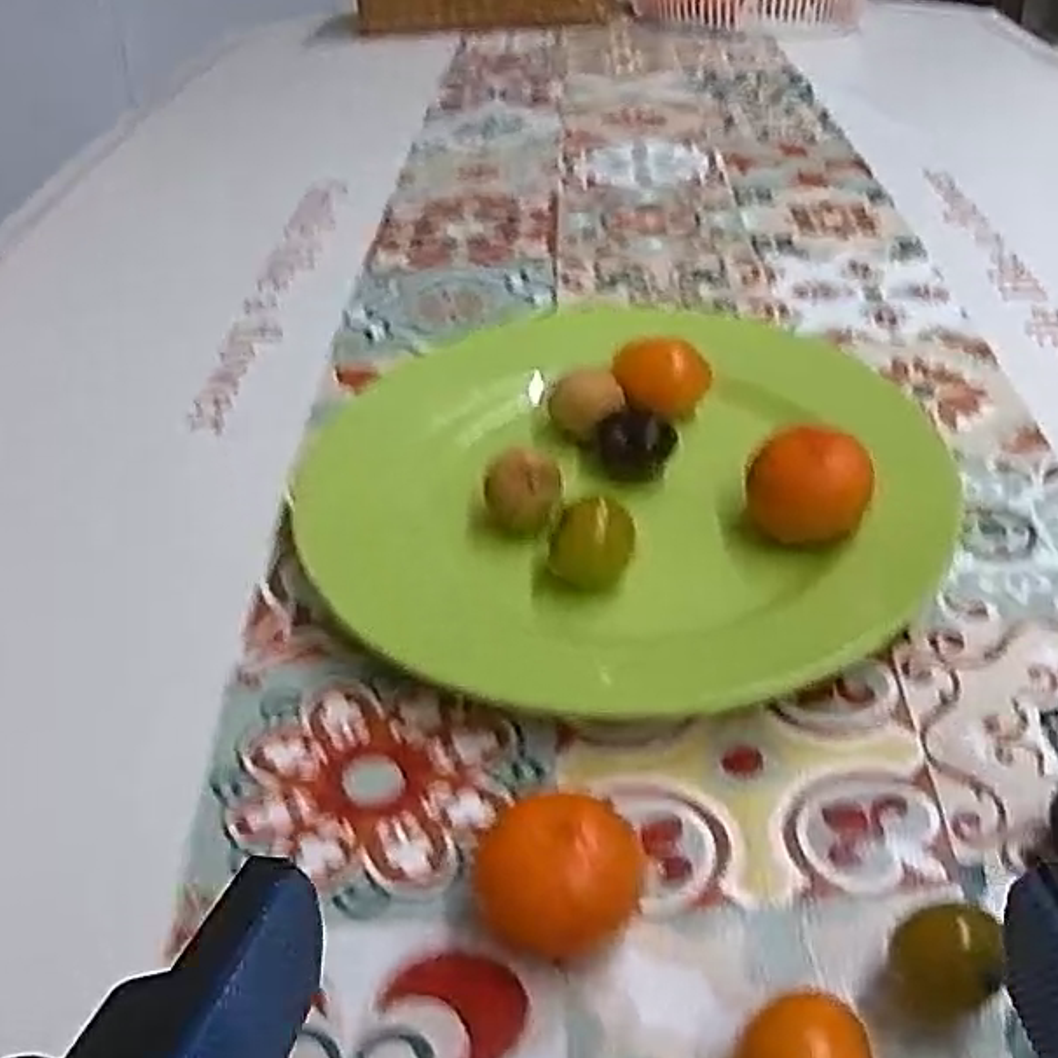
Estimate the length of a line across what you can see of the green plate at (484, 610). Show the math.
Actual size ~ 21.8 cm
Edge pixels: (287, 513), (964, 513)
Size in pixels = 964 - 287 = 677 px
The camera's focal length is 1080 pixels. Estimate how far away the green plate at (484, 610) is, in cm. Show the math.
Depth = focal length * actual size / size in pixels = 1080 * 21.8 / 677 = 34.8 cm
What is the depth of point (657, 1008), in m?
0.23
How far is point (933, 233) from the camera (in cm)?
55.5
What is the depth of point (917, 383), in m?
0.43
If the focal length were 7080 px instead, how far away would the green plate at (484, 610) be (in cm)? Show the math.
Depth = focal length * actual size / size in pixels = 7080 * 21.8 / 677 = 228.0 cm
